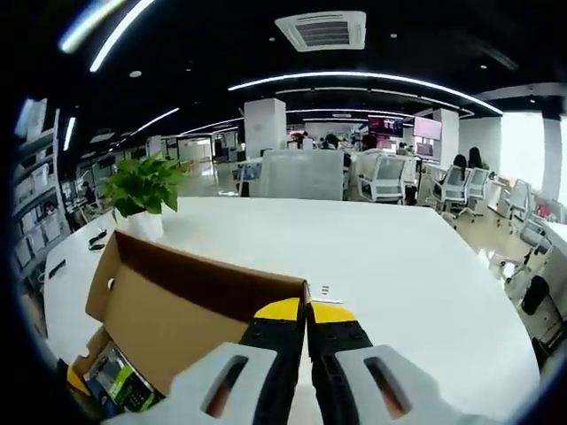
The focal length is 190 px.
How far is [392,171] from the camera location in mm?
2042

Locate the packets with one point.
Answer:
[120, 381]

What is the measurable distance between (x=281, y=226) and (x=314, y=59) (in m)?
3.291

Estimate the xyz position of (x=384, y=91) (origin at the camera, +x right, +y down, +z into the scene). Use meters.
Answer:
(2.225, -3.188, 3.640)

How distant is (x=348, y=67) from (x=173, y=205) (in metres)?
3.752

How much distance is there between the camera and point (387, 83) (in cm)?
329.2

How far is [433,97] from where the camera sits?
332.8cm

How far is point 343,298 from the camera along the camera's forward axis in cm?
33.4

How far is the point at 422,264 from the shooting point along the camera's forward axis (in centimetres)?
40.1

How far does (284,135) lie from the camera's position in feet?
16.248

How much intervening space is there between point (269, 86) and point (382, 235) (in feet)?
15.093

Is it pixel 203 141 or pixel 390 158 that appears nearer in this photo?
pixel 390 158

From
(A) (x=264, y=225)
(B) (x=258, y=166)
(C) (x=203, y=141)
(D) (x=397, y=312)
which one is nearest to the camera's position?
(D) (x=397, y=312)

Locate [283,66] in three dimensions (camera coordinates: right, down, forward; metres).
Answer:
(-0.283, -2.749, 2.633)

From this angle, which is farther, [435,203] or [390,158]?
[435,203]

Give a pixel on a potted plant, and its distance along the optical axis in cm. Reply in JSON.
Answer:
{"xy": [142, 190], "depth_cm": 45.6}

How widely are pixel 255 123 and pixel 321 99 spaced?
2.014 m

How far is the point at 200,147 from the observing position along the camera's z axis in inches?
179.36

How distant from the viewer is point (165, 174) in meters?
0.517

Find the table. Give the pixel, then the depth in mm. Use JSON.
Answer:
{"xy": [399, 266], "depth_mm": 409}
